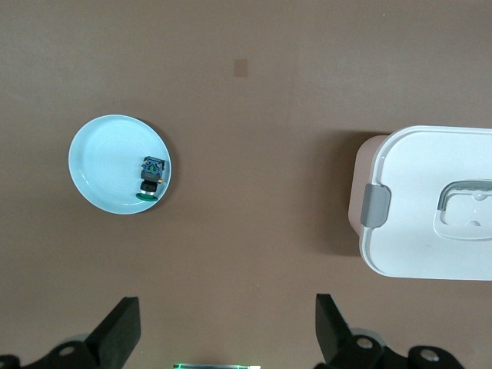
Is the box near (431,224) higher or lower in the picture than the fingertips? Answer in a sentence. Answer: In the picture, the box near (431,224) appears higher than the fingertips.
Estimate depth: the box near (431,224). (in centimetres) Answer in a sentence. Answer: The distance between the lens and the box near (431,224) is 44.6 cm.
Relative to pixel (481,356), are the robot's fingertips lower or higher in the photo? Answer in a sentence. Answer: The robot's fingertips are higher in the photo.
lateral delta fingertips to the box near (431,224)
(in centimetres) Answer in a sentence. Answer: To line the gripper up with the box near (431,224), it needs to move 28.6 cm to the right.
